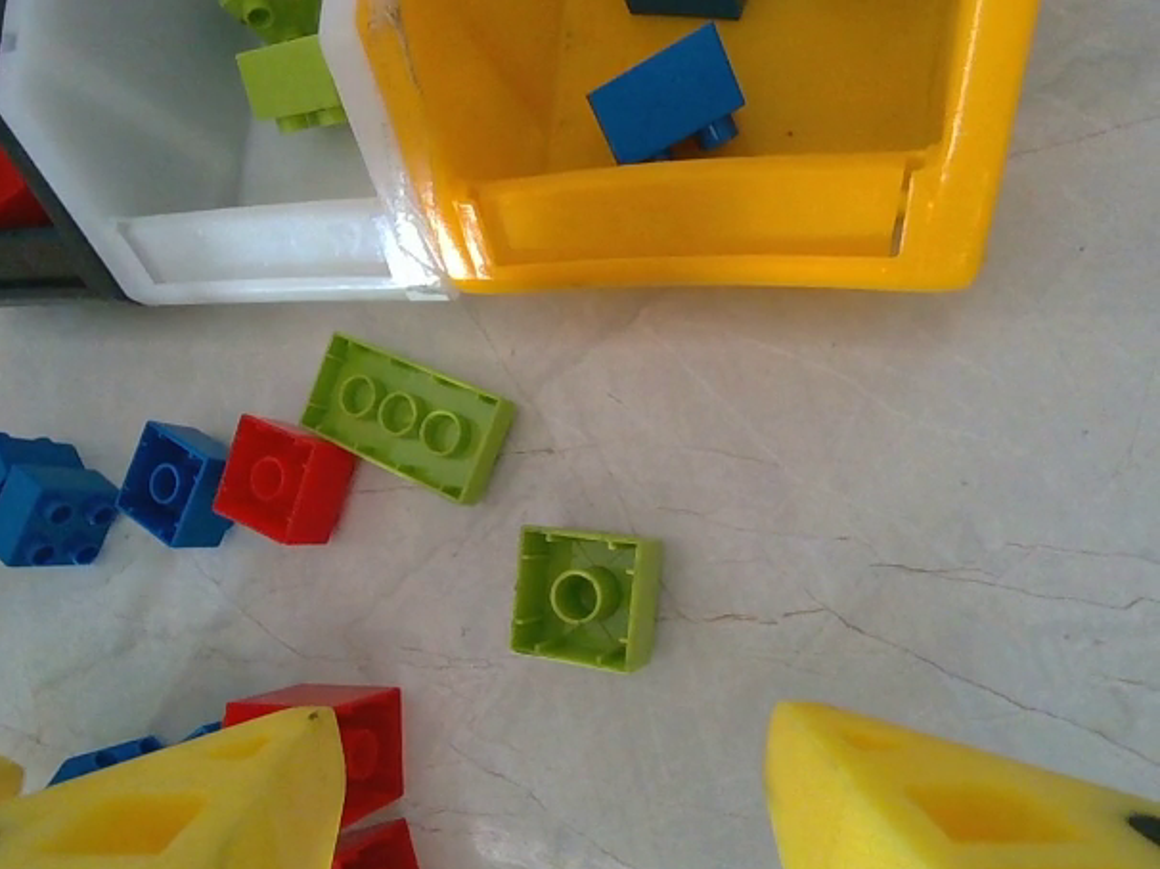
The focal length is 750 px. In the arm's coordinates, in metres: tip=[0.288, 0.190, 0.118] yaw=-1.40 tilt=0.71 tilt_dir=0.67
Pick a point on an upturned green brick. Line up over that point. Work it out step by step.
Upturned green brick: at (586, 596)
Where the gripper would land: (709, 656)
Gap right in the picture: about -0.028 m
Gap up in the picture: about 0.015 m
Picture right, in the arm's axes = (cos(yaw), sin(yaw)) = (cos(-1.40), sin(-1.40)) = (0.170, -0.985)
Picture up, in the arm's axes = (-sin(yaw), cos(yaw)) = (0.985, 0.170)
Move = gap right * picture right + gap up * picture up = -0.028 * (0.170, -0.985) + 0.015 * (0.985, 0.170) = (0.010, 0.030) m
New position = tip + move = (0.288, 0.190) + (0.010, 0.030) = (0.298, 0.220) m
Length of the move = sqrt(0.010^2 + 0.030^2) = 0.032 m
Lined up before the move (within 0.02 m)? 0.032 >= 0.02, so no
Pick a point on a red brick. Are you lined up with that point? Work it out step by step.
Red brick: at (286, 479)
Where the gripper would land: (709, 656)
Gap right in the picture: about -0.117 m
Gap up in the picture: about 0.050 m
Picture right, in the arm's axes = (cos(yaw), sin(yaw)) = (cos(-1.40), sin(-1.40)) = (0.170, -0.985)
Picture up, in the arm's axes = (-sin(yaw), cos(yaw)) = (0.985, 0.170)
Move = gap right * picture right + gap up * picture up = -0.117 * (0.170, -0.985) + 0.050 * (0.985, 0.170) = (0.029, 0.124) m
New position = tip + move = (0.288, 0.190) + (0.029, 0.124) = (0.317, 0.314) m
Length of the move = sqrt(0.029^2 + 0.124^2) = 0.127 m
Lined up (within 0.02 m)? 0.127 >= 0.02, so no
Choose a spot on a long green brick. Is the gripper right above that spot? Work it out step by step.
Long green brick: at (408, 418)
Where the gripper would land: (709, 656)
Gap right in the picture: about -0.084 m
Gap up in the picture: about 0.067 m
Picture right, in the arm's axes = (cos(yaw), sin(yaw)) = (cos(-1.40), sin(-1.40)) = (0.170, -0.985)
Picture up, in the arm's axes = (-sin(yaw), cos(yaw)) = (0.985, 0.170)
Move = gap right * picture right + gap up * picture up = -0.084 * (0.170, -0.985) + 0.067 * (0.985, 0.170) = (0.052, 0.094) m
New position = tip + move = (0.288, 0.190) + (0.052, 0.094) = (0.340, 0.284) m
Length of the move = sqrt(0.052^2 + 0.094^2) = 0.107 m
Lined up (within 0.02 m)? 0.107 >= 0.02, so no
